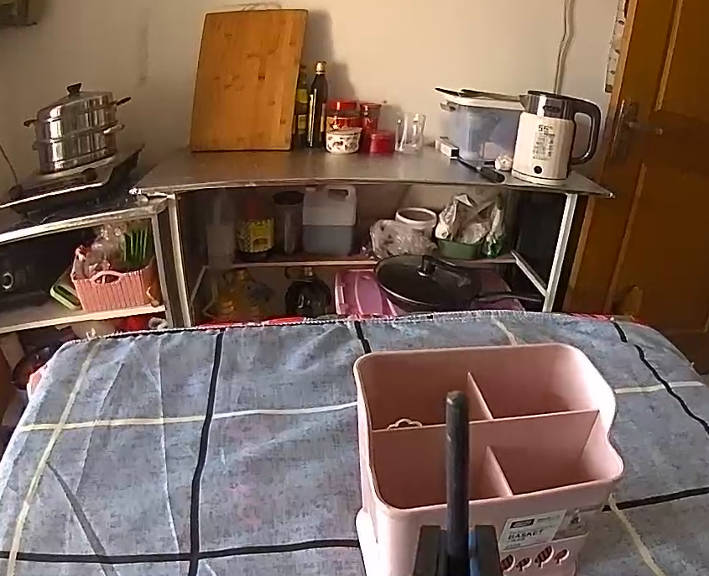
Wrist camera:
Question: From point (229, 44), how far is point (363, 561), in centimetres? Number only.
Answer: 147.9

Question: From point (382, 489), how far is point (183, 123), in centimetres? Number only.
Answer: 151.9

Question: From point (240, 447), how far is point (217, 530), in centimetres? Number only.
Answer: 8.7

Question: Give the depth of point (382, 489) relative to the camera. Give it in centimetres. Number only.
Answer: 27.1

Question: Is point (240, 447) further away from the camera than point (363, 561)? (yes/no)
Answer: Yes.

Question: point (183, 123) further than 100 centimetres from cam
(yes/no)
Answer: Yes.

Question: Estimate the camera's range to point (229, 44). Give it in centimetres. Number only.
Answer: 140.3

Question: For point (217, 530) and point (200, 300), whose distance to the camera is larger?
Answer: point (200, 300)

